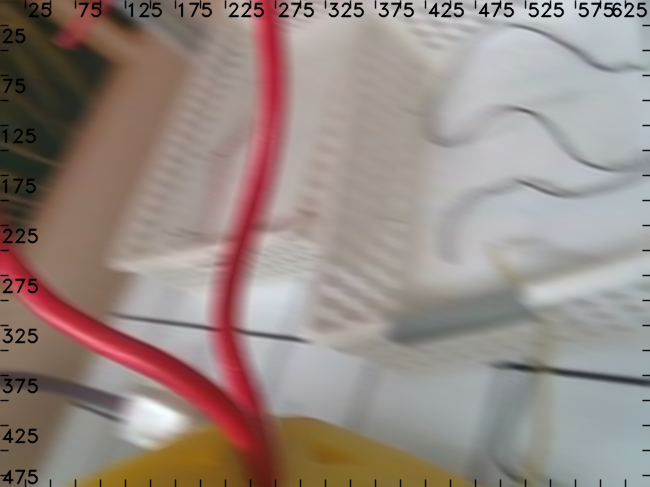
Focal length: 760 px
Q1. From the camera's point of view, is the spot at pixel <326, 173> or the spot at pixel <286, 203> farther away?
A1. The spot at pixel <286, 203>

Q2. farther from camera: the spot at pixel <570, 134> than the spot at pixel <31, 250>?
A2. No

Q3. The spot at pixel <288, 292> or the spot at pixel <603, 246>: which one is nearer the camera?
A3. The spot at pixel <603, 246>

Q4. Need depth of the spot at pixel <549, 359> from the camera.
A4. 42.2cm

